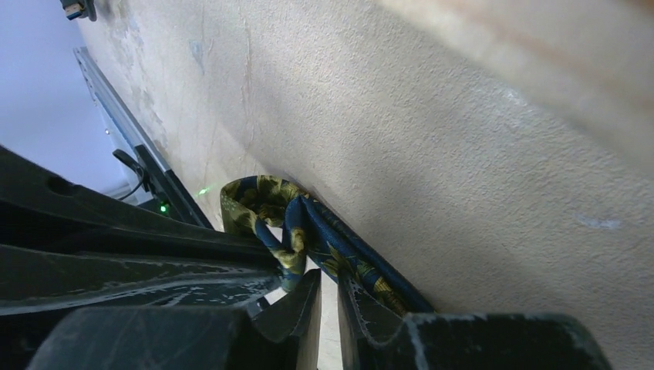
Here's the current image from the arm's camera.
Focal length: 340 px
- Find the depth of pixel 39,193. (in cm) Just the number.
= 10.1
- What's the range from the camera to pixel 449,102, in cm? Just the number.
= 8.2
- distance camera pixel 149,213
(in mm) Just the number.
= 122
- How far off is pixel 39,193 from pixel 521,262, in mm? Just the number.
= 140
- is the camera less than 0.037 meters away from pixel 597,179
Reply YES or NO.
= NO.
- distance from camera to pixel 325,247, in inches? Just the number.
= 5.6
